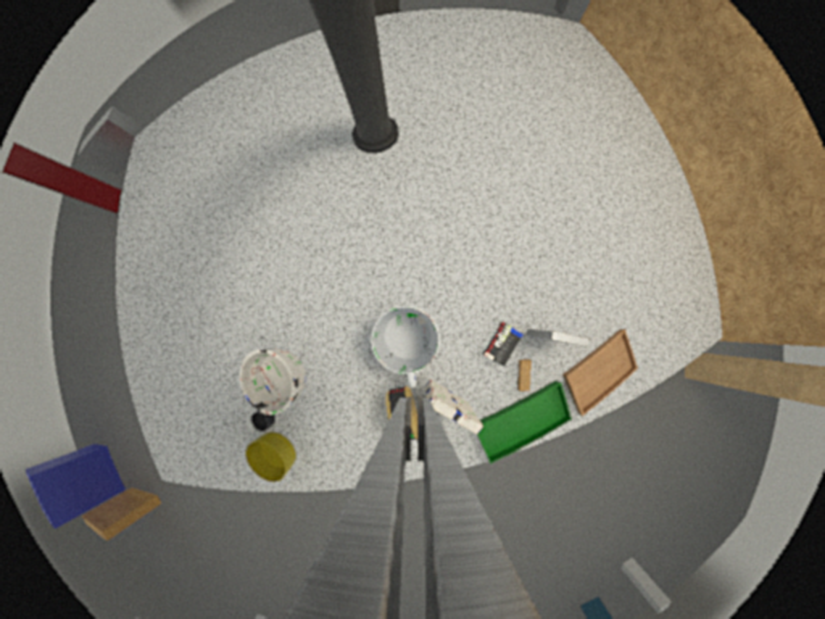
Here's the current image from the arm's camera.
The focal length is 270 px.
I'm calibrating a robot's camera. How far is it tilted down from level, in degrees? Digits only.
88
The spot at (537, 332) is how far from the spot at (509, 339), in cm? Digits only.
5
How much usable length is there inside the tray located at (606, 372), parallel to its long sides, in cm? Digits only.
15
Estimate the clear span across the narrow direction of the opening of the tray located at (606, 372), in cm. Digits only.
8
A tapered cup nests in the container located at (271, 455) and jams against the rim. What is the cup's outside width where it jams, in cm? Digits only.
8
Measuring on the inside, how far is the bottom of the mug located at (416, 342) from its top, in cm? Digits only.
8
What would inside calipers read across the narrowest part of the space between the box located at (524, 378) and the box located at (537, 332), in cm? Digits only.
4
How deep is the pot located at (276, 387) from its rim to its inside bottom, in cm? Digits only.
6
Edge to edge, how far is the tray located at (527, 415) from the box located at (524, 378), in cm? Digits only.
1
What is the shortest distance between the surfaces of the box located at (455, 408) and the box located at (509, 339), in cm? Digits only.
8
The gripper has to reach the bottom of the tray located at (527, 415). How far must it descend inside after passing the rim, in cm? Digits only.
2
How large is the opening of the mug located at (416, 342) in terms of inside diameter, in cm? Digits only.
9
